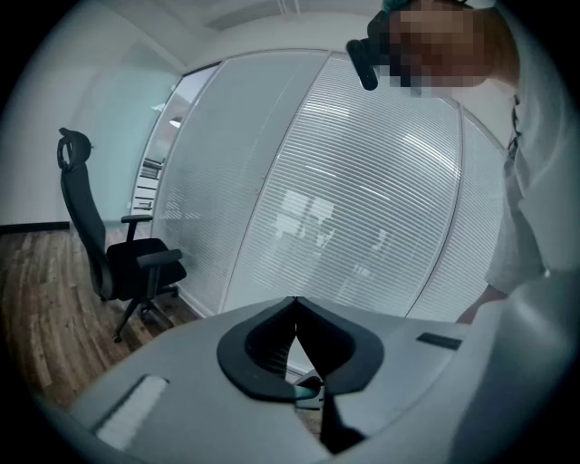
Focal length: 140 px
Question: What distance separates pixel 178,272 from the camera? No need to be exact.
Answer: 75 cm.

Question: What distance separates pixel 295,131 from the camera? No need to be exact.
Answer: 71 cm.

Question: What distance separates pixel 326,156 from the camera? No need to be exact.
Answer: 67 cm.

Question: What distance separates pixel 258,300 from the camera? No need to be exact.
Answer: 81 cm.

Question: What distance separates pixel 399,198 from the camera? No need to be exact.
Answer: 60 cm.

